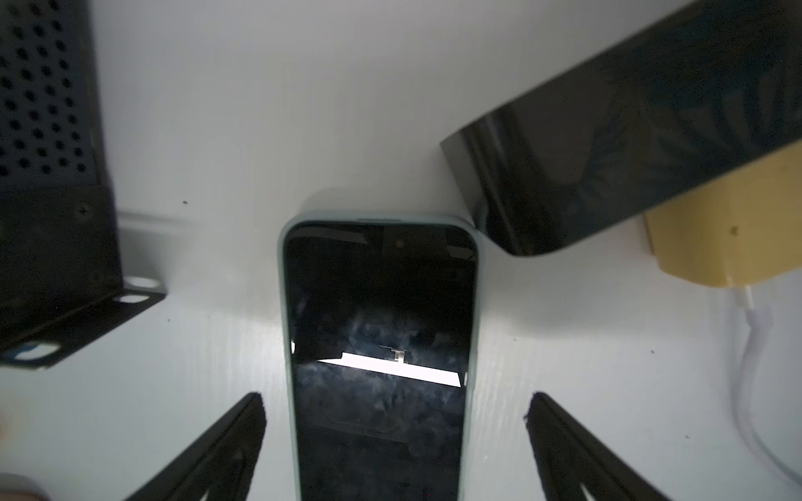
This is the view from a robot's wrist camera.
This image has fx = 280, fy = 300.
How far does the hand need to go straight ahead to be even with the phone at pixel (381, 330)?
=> 1.9 cm
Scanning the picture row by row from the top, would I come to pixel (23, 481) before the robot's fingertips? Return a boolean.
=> False
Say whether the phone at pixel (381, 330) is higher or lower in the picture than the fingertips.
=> Higher
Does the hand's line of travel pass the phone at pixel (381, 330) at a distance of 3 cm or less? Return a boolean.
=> True
